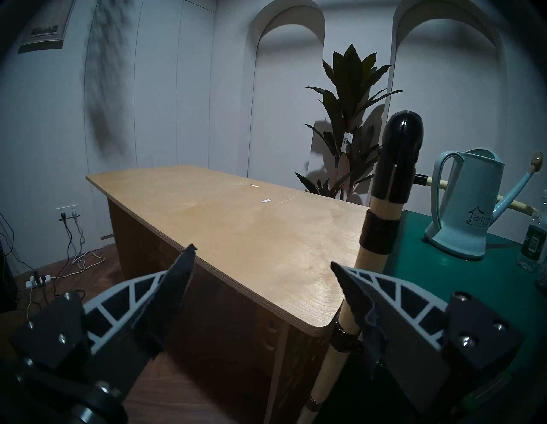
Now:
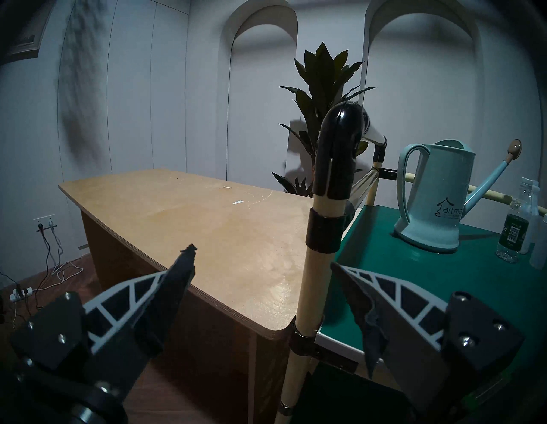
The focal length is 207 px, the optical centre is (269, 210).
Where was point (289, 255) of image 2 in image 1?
[323, 256]
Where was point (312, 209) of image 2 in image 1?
[369, 211]
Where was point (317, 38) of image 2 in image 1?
[345, 40]
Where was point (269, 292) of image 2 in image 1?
[308, 290]
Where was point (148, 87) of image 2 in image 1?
[175, 84]
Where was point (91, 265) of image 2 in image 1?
[113, 255]
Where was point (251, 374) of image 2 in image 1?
[276, 370]
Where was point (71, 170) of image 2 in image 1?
[97, 162]
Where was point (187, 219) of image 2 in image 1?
[220, 215]
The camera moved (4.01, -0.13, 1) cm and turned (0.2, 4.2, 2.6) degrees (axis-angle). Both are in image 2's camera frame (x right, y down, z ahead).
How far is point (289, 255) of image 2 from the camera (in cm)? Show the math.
In image 1: (323, 256)
Lens distortion: small
With the camera's turn undone = (323, 256) rotated by (-0.2, -4.2, -2.6) degrees = (309, 254)
Parallax in x = 309 − 289 = 20 px
Pixels from centre = 309 − 269 = 40 px
Depth = (focal length × move right − pixels from centre × move ahead) / parallax = (207 × 4.01 − 40 × 1) / 20 = (830.07 − 40) / 20 = 790.07 / 20 = 39.5 cm
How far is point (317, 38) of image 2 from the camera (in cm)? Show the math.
In image 1: (345, 40)
Lens distortion: too large to triangulate
Depth by eye ≈ 133.3 cm
